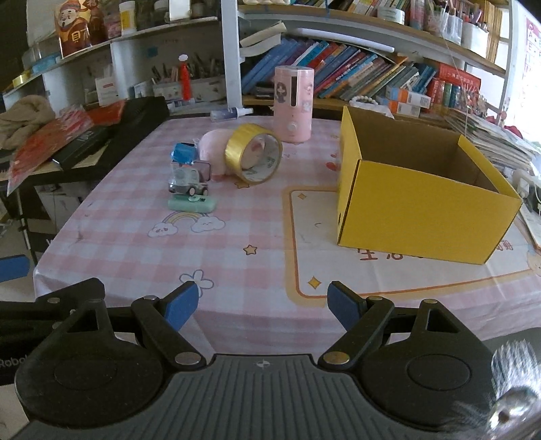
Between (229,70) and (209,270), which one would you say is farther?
(229,70)

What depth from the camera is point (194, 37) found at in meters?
0.753

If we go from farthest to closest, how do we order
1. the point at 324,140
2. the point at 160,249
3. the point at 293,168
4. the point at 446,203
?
the point at 324,140 → the point at 293,168 → the point at 160,249 → the point at 446,203

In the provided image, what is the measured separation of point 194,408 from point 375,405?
0.038 meters

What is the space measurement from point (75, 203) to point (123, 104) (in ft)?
2.215

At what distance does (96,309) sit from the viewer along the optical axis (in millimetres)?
71

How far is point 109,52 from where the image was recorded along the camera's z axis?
769 millimetres

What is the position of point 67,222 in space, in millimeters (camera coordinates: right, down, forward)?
(-339, -5, 346)

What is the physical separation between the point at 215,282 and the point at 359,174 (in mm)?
189

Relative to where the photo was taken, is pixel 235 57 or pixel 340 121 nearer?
pixel 235 57

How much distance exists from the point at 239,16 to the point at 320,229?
638mm

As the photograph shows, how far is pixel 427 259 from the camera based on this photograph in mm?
283

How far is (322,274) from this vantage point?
0.275m

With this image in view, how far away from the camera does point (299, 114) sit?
1.606 feet

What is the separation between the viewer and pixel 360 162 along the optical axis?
8.92 inches

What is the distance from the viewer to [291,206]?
367 mm

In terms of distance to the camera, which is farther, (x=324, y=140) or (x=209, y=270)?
(x=324, y=140)

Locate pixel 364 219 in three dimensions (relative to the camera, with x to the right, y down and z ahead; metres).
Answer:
(0.116, -0.007, 0.269)

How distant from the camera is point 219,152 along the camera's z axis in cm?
38.7

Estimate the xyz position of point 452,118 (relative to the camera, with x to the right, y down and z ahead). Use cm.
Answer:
(61.3, -34.3, 58.5)

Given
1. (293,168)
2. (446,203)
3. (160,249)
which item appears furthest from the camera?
(293,168)

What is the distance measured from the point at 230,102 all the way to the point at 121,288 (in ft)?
1.957

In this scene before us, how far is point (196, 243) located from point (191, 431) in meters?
0.288
